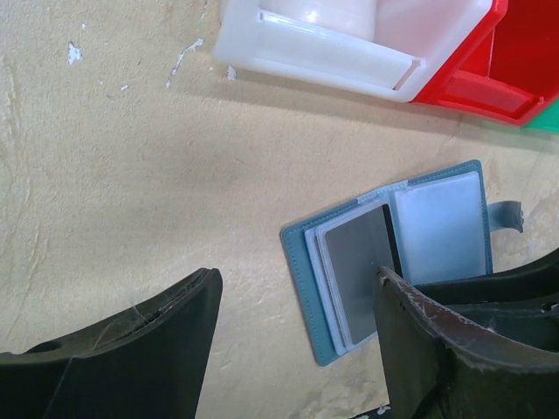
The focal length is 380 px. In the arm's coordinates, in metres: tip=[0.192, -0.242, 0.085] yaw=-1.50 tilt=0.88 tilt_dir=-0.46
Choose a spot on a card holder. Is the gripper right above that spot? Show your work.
Card holder: at (410, 227)
Spot straight below the gripper: (230, 244)
Error right in the image ≈ 0.129 m
Error up in the image ≈ 0.003 m
Image right, in the arm's axes = (cos(yaw), sin(yaw)) = (cos(-1.50), sin(-1.50)) = (0.071, -0.997)
Image up, in the arm's axes = (-sin(yaw), cos(yaw)) = (0.997, 0.071)
Move = error right · image right + error up · image up = 0.129 · (0.071, -0.997) + 0.003 · (0.997, 0.071) = (0.012, -0.128) m
Goal = tip + move = (0.192, -0.242) + (0.012, -0.128) = (0.204, -0.370) m
Length of the move = √(0.012² + (-0.128)²) = 0.129 m
Lined up (within 0.02 m)? 0.129 ≥ 0.02, so no
